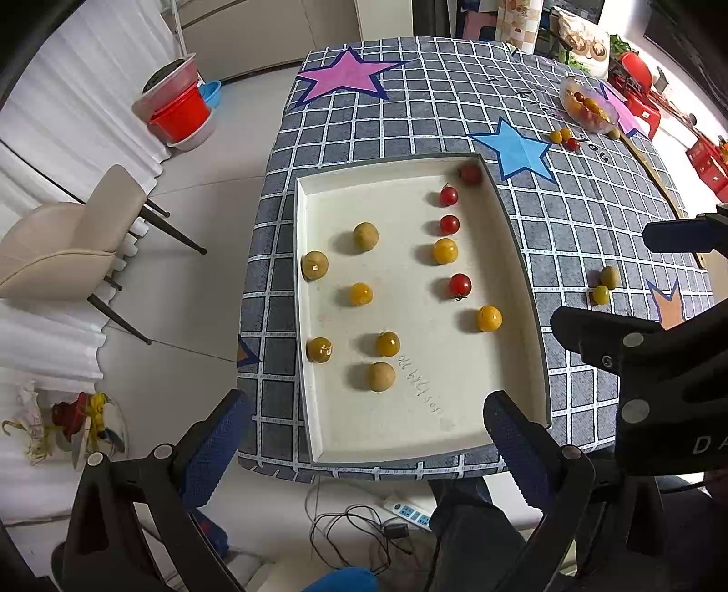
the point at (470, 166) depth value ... 0.275m
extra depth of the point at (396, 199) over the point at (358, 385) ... 0.044m
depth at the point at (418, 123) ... 0.325m
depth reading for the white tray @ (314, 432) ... 0.231m
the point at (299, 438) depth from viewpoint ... 0.245m
